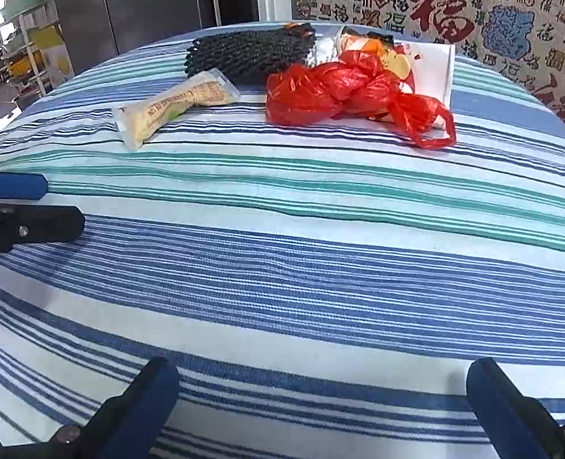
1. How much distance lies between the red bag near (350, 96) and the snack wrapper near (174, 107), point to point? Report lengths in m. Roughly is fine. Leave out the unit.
0.13
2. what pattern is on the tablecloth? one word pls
Striped
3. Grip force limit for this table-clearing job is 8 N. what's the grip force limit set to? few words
8 N
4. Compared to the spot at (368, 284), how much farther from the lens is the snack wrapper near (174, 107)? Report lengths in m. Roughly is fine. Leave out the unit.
0.10
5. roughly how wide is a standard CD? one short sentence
A standard CD is about 12 cm across.
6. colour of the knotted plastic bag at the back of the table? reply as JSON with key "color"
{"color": "red"}
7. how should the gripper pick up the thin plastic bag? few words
Pinch the gathered part gently
